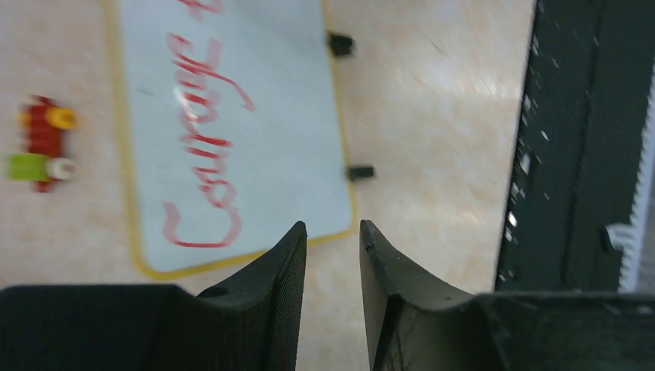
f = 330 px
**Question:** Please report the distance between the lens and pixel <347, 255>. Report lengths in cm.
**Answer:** 37.9 cm

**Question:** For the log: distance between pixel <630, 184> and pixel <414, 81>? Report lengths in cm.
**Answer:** 24.5 cm

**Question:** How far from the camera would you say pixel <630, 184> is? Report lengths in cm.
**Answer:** 33.7 cm

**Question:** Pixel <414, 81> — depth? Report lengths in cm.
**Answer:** 37.2 cm

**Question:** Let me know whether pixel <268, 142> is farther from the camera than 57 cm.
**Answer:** no

